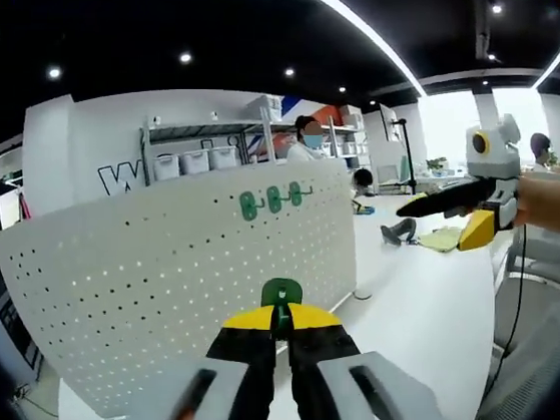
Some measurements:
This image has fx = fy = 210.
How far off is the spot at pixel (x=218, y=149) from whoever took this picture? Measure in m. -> approximately 2.20 metres
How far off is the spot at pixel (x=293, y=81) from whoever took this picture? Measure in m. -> approximately 3.50 metres
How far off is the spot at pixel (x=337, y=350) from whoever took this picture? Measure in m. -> approximately 0.06 metres
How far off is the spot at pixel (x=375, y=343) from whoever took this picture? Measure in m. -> approximately 0.34 metres
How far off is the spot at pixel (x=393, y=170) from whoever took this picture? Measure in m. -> approximately 3.62 metres
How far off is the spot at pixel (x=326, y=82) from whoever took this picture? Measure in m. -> approximately 3.74 metres
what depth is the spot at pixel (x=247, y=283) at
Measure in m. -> approximately 0.33 metres
